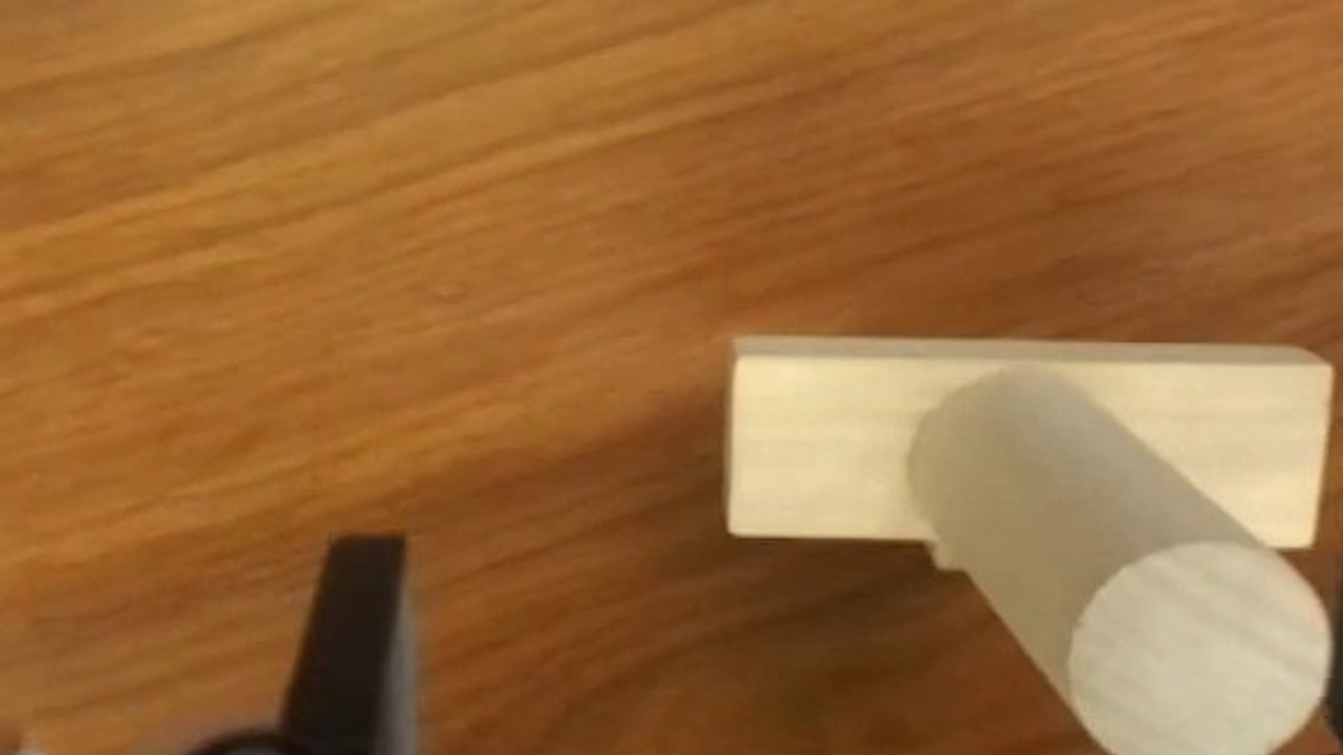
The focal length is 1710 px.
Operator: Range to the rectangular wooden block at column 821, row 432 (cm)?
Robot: From the viewpoint of this photo, the rectangular wooden block at column 821, row 432 is 26.2 cm away.
